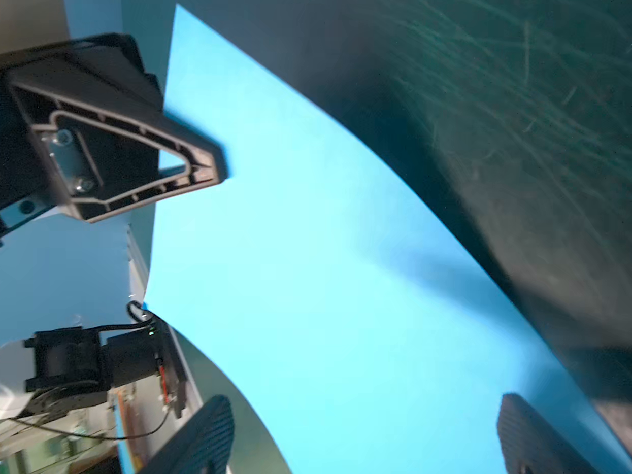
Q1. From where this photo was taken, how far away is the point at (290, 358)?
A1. 18.4 centimeters

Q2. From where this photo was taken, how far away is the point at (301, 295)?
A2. 16.3 centimeters

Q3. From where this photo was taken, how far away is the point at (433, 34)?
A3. 10.7 centimeters

